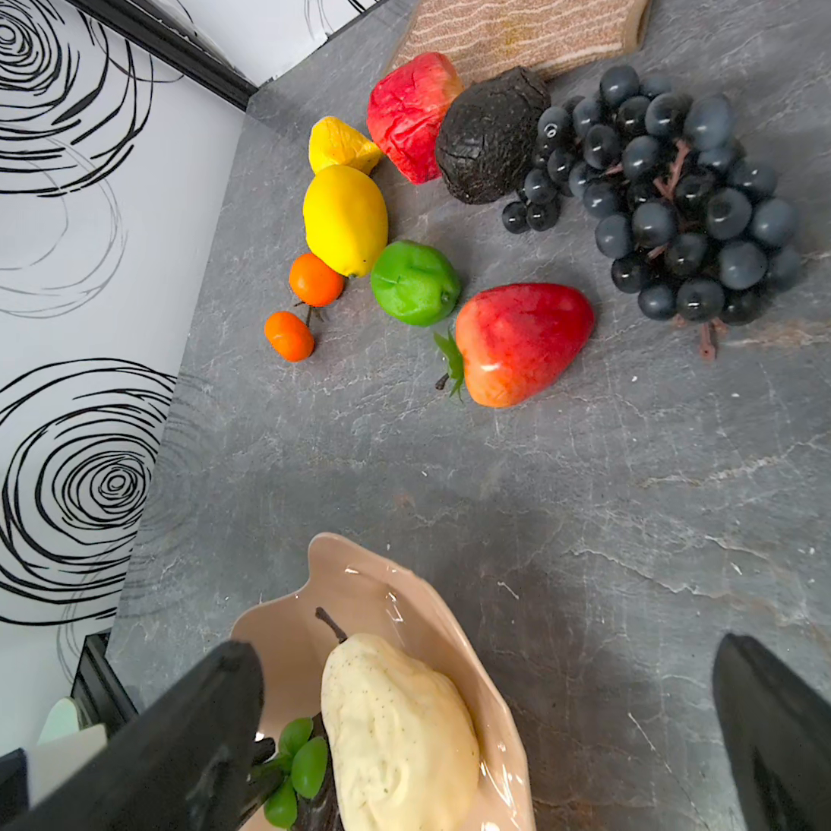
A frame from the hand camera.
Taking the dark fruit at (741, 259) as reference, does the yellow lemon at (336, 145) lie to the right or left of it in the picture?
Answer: Left
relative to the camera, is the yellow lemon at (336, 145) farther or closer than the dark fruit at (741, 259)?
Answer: Farther
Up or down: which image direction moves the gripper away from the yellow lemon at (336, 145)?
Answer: Down
